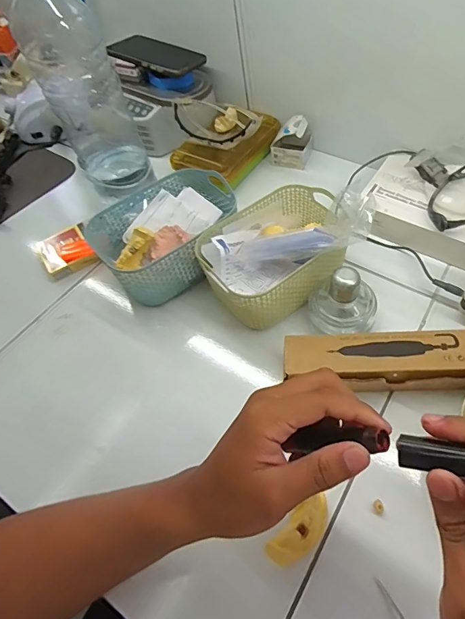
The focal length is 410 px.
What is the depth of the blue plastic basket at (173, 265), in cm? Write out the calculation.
Endpoints: (110, 271), (232, 190)
True size ~ 18.4 cm
Apparent size = sqrt((232 - 110)**2 + (271 - 190)**2) = 146 px
Distance from the camera = focal length * true size / apparent size = 410 * 18.4 / 146 = 51.7 cm
